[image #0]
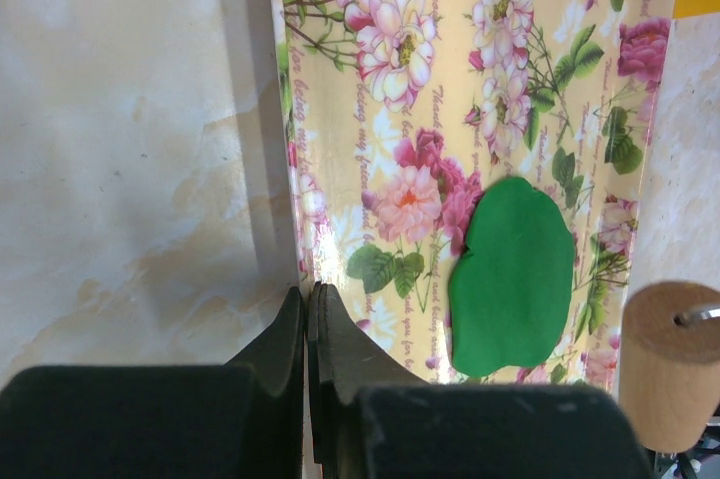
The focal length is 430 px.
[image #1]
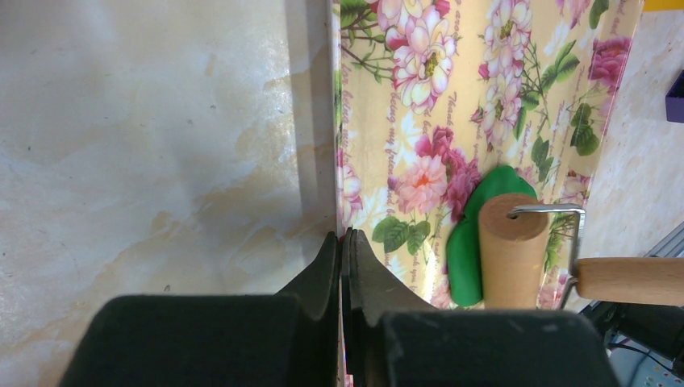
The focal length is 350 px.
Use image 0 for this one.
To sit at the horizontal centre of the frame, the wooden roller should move left.
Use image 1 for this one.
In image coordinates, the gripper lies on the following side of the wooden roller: left.
